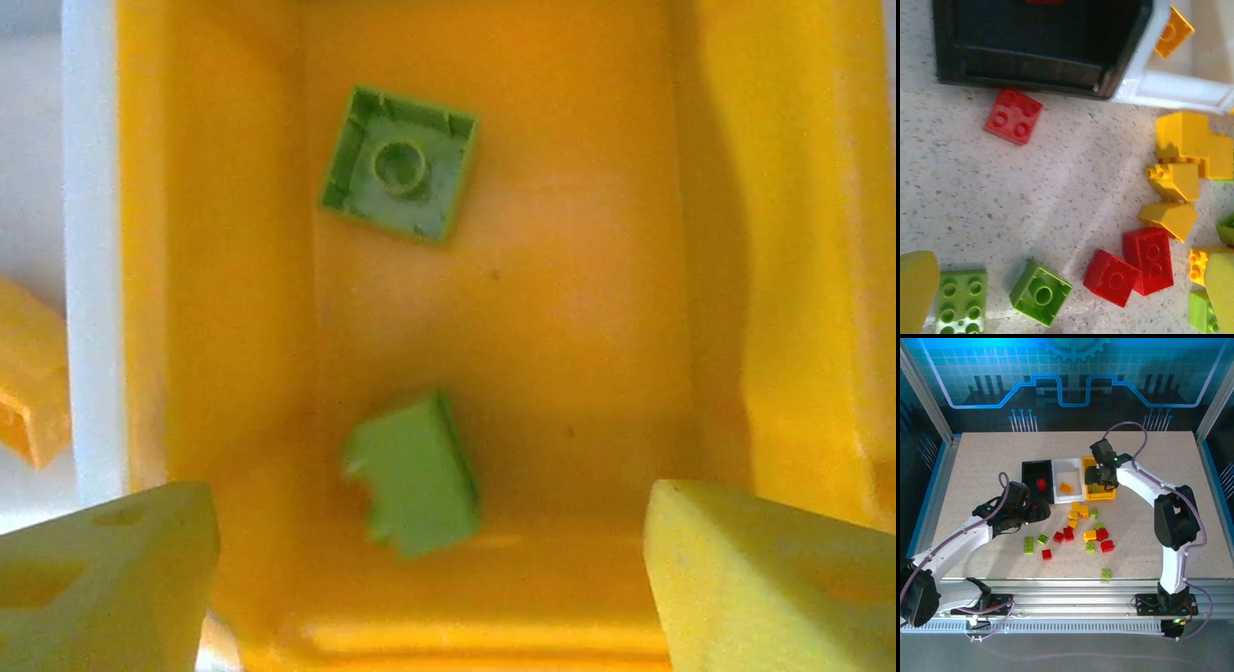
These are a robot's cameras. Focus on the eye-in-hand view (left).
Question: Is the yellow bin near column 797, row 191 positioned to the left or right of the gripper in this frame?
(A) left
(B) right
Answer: (B)

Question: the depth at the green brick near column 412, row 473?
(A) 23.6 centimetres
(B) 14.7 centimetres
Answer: (B)

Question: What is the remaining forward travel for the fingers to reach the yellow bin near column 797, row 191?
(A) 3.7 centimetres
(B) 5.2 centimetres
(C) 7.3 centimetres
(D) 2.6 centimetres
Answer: (A)

